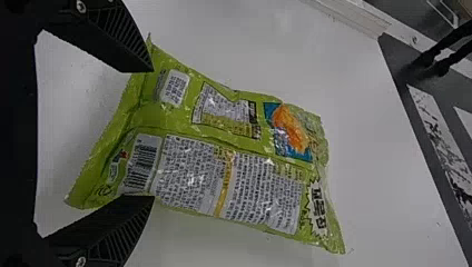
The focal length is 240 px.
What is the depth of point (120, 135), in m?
0.203
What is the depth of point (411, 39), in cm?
313.2
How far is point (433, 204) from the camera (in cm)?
37.5
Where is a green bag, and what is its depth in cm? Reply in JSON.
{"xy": [223, 156], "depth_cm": 20.2}
